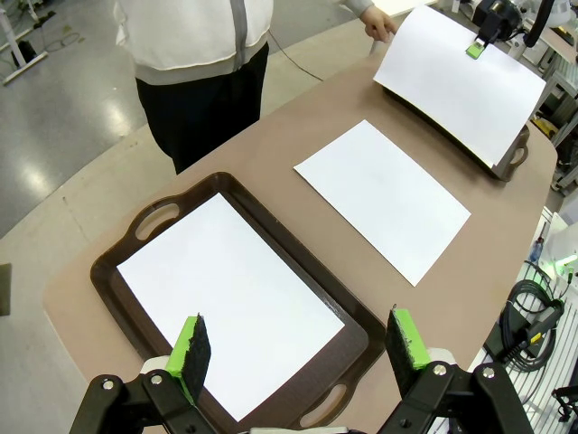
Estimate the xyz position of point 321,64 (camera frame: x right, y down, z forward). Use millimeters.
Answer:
(227, -1056, 2033)

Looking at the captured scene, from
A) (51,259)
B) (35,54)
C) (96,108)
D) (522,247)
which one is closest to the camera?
(522,247)

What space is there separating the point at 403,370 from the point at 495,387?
38 mm

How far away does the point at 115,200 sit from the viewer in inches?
58.77

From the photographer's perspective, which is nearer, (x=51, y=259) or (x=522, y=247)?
(x=522, y=247)

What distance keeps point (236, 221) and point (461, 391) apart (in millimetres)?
464

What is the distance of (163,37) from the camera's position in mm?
499

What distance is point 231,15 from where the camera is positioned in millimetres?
524

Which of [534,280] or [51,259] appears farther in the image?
[51,259]

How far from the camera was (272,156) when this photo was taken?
596 mm

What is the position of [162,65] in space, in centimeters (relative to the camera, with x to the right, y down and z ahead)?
(-24.3, -29.9, 54.8)

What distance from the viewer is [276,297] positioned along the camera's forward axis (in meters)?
0.476

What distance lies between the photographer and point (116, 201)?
4.887 ft

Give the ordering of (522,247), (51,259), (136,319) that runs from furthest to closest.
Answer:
(51,259) > (522,247) > (136,319)

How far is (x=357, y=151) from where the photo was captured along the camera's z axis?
0.620 m

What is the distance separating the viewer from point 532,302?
66.2cm

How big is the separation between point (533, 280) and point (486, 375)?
84.4cm

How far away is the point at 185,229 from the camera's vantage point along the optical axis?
50.8 centimetres

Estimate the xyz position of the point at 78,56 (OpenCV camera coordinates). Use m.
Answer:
(-1.707, -1.334, 2.018)

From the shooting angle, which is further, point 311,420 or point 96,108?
point 96,108

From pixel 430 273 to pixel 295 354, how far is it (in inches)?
10.47

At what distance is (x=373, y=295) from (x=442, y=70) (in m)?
0.439

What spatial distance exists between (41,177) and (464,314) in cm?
206.6
